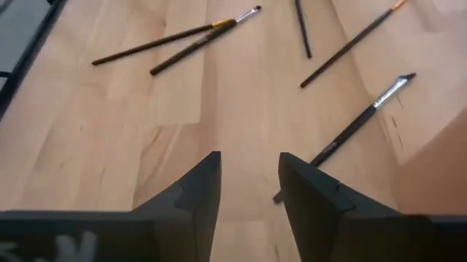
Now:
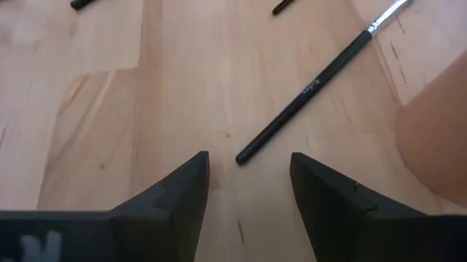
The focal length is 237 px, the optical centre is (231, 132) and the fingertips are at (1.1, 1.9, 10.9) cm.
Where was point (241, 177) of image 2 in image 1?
[277, 213]
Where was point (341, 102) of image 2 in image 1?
[352, 160]
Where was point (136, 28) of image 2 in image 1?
[197, 92]
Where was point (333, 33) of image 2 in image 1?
[346, 105]
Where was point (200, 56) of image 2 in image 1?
[246, 117]
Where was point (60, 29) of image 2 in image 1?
[141, 90]
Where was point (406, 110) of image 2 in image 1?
[403, 167]
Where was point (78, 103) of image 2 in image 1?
[156, 148]
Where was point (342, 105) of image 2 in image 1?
[353, 162]
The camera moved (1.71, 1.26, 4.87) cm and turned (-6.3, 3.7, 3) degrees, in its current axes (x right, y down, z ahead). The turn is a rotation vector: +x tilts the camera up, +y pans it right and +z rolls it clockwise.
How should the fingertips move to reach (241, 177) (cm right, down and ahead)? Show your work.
Match in image 1: (277, 213)
Lens distortion: small
Corrected for the turn = (277, 213) rotated by (6.3, -3.7, -3) degrees = (263, 182)
Parallax in x = 263 - 241 = 22 px
Pixels from centre = 263 - 231 = 32 px
Depth = (focal length * move right - pixels from centre * move ahead) / parallax = (237 * 1.71 - 32 * 4.87) / 22 = (405.27 - 155.84) / 22 = 249.43 / 22 = 11.3 cm
Right of the camera = (x - centre x) * depth / focal length = (241 - 231) * 11.3 / 237 = 0.5 cm
Down from the camera = (y - centre y) * depth / focal length = (177 - 132) * 11.3 / 237 = 2.1 cm
From the fingertips = (right, down, depth) - fingertips = (0.5, 2.1, 11.3) - (1.1, 1.9, 10.9) = (-0.6, 0.2, 0.4) cm
Between the fingers? yes
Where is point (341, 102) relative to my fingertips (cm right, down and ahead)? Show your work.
Match in image 1: (352, 160)
Lens distortion: small
Corrected for the turn = (352, 160) rotated by (6.3, -3.7, -3) degrees = (333, 128)
Parallax in y = 128 - 102 = 26 px
Pixels from centre = 128 - 132 = -4 px
Depth = (focal length * move down - pixels from centre * move ahead) / parallax = (237 * 1.26 - (-4) * 4.87) / 26 = (298.62 - (-19.48)) / 26 = 318.1 / 26 = 12.2 cm
Right of the camera = (x - centre x) * depth / focal length = (341 - 231) * 12.2 / 237 = 5.7 cm
Down from the camera = (y - centre y) * depth / focal length = (102 - 132) * 12.2 / 237 = -1.5 cm
From the fingertips = (right, down, depth) - fingertips = (5.7, -1.5, 12.2) - (1.1, 1.9, 10.9) = (4.6, -3.4, 1.3) cm
Between the fingers? no
